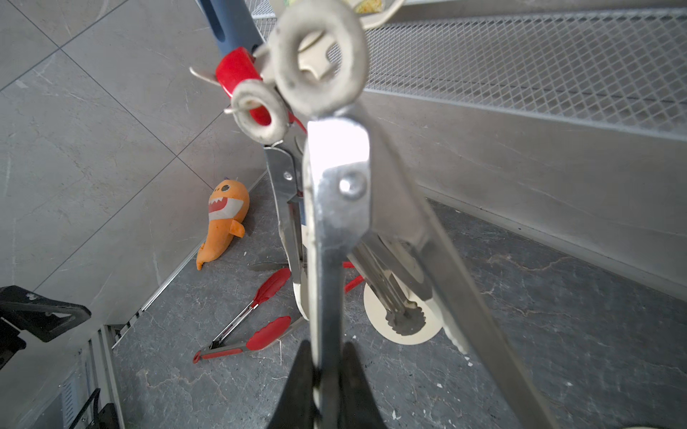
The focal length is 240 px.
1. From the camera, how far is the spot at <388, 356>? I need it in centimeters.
Roughly 38 centimeters.
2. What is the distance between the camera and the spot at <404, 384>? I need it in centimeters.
Roughly 36 centimeters.
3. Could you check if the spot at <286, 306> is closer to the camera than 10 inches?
No.
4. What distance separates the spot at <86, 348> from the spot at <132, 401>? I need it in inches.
Roughly 10 inches.
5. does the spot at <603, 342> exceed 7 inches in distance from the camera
Yes.
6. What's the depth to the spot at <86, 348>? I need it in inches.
Roughly 24 inches.
